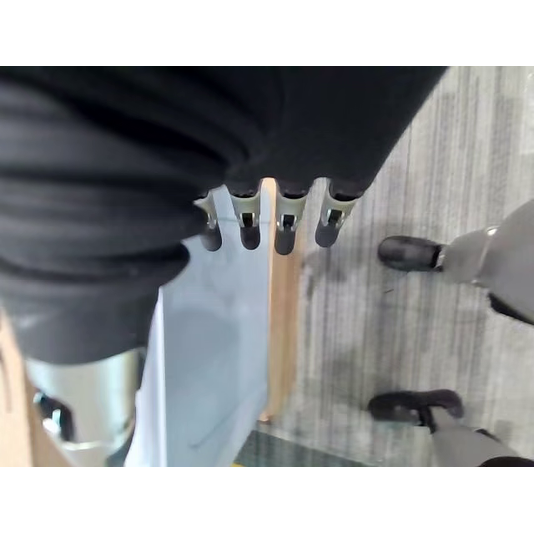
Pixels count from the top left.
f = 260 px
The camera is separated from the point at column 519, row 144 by 46.9cm.
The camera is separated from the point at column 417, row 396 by 57.3cm.
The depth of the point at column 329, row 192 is 13.3cm.
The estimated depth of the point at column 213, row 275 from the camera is 31.3cm.
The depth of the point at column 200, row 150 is 6.2cm.
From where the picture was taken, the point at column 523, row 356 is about 51.4cm away.
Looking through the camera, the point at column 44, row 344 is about 8.0cm away.
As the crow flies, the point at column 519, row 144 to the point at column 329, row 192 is 59.2cm.
